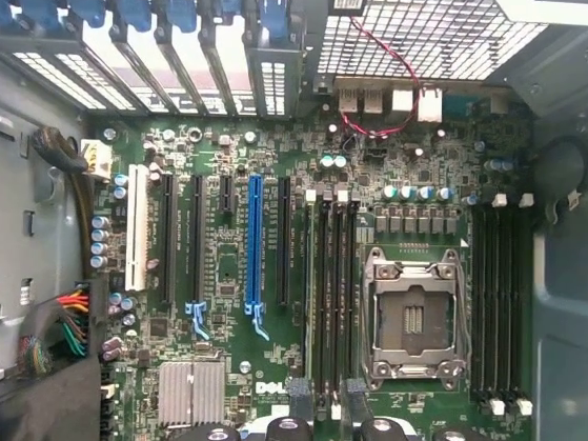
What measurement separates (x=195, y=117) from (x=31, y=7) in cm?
12.9

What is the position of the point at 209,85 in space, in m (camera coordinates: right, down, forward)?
(-0.050, -0.080, 0.251)

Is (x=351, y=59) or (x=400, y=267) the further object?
(x=400, y=267)

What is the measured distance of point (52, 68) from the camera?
0.749 ft

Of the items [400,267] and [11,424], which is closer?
[11,424]

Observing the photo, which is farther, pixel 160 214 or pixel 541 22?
pixel 160 214

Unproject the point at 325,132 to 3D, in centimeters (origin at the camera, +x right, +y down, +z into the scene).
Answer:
(2.3, -6.5, 30.9)

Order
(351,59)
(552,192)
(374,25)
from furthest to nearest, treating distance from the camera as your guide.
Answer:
(552,192) > (351,59) > (374,25)

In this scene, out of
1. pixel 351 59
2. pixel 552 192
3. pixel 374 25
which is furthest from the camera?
pixel 552 192

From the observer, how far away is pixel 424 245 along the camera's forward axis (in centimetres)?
30.4

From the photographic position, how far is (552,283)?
28.8cm

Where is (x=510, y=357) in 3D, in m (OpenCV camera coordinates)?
(0.161, 0.102, 0.298)

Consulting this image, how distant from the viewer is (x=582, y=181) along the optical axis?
0.850ft

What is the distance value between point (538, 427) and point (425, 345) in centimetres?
10.3

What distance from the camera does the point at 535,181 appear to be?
1.004 feet

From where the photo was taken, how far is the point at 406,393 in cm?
29.6

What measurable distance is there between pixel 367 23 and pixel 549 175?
0.590ft

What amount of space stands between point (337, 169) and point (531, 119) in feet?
0.513

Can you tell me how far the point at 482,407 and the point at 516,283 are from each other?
0.094 m

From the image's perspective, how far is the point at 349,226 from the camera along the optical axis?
0.987 ft

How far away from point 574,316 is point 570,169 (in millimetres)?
96

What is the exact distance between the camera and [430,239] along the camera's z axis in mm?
305

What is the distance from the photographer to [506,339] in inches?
11.72
